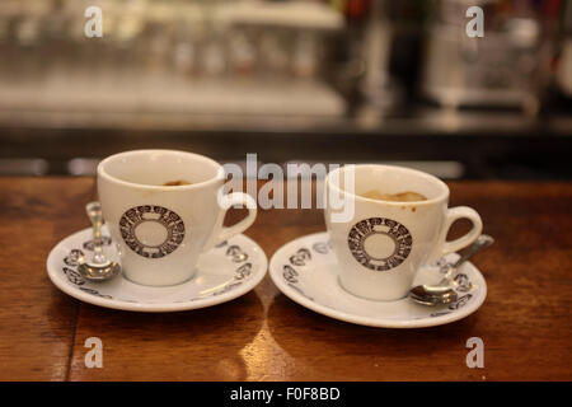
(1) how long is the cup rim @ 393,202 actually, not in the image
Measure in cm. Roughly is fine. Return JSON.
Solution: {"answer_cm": 7}
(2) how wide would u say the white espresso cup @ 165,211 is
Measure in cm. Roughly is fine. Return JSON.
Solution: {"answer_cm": 8}
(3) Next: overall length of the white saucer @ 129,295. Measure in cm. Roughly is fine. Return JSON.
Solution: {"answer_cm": 12}
